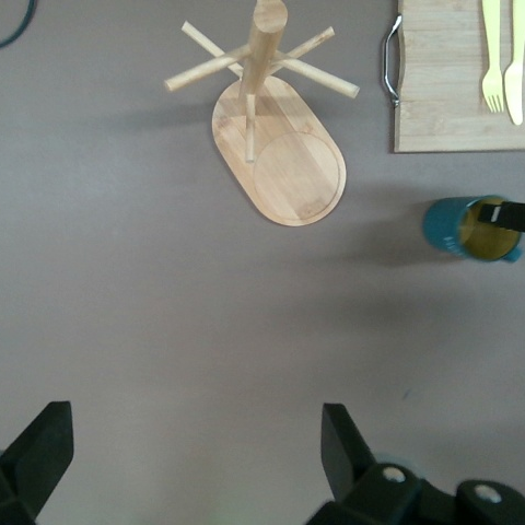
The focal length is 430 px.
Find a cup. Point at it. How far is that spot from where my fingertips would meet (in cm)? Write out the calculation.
Where the fingertips would meet: pixel (196, 427), depth ≈ 16.4 cm
Cup: pixel (454, 230), depth ≈ 52.5 cm
Ahead = object depth - fingertip depth = 52.5 - 16.4 = 36.1 cm
Right of the fingertips ≈ 29.8 cm
Down from the fingertips ≈ -10.8 cm
Straight-line distance = √(ahead² + right² + down²) = √(36.1² + 29.8² + (-10.8)²) = 48.0 cm
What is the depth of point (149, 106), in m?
0.578
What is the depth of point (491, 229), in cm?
52.0
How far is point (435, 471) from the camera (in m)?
0.660
